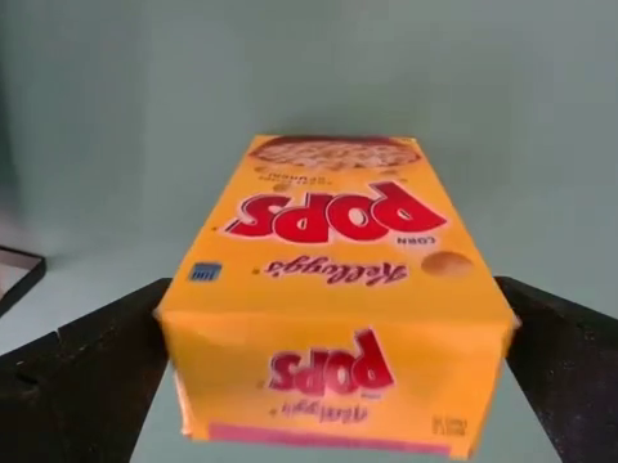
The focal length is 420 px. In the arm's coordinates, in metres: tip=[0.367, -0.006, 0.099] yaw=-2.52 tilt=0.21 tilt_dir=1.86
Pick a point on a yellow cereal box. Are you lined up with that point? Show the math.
Yellow cereal box: pixel (339, 323)
Where the gripper would land: (344, 300)
Gap right in the picture ≈ -0.001 m
Gap up in the picture ≈ 0.013 m (as if seen from straight overhead; perspective puts the point's pixel below the landing spot)
Picture right, in the arm's axes = (cos(yaw), sin(yaw)) = (cos(-2.52), sin(-2.52)) = (-0.813, -0.582)
Picture up, in the arm's axes = (-sin(yaw), cos(yaw)) = (0.582, -0.813)
Move = gap right × picture right + gap up × picture up = -0.001 × (-0.813, -0.582) + 0.013 × (0.582, -0.813) = (0.008, -0.010) m
Target = tip + move = (0.367, -0.006) + (0.008, -0.010) = (0.375, -0.016) m
Distance to move = √(0.008² + (-0.010)²) = 0.013 m
Lined up (within 0.02 m)? 0.013 < 0.02, so yes
